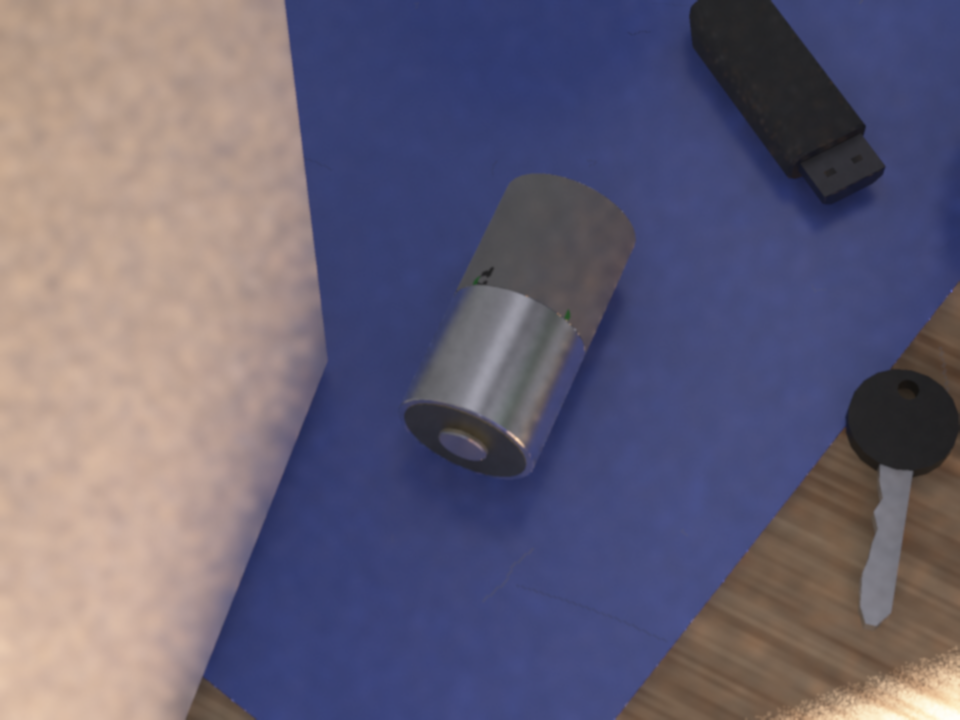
lens-to-key at <896, 458> distance (meters) ... 0.388
lens-to-plug at <785, 96> distance (meters) ... 0.416
lens-to-battery at <518, 326> distance (meters) ... 0.374
lens-to-pixel <472, 382> distance (meters) ... 0.369
lens-to-pixel <184, 630> distance (meters) ... 0.346
lens-to-pixel <660, 634> distance (meters) ... 0.376
the key at <896, 458> / the battery at <518, 326> distance (meters) ... 0.074
how much farther pixel <484, 487> is than pixel <102, 709> (meters) ... 0.078
